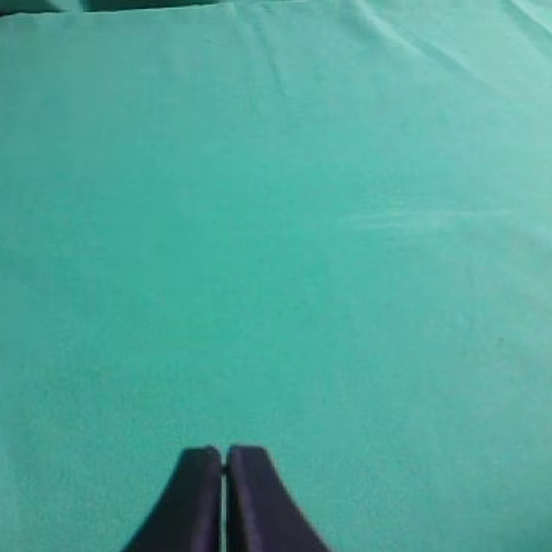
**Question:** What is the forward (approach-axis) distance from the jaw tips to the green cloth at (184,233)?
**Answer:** Roughly 274 mm

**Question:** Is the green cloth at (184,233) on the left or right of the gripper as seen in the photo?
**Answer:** Left

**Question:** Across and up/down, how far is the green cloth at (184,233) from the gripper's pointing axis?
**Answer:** 19 mm to the left, 27 mm down

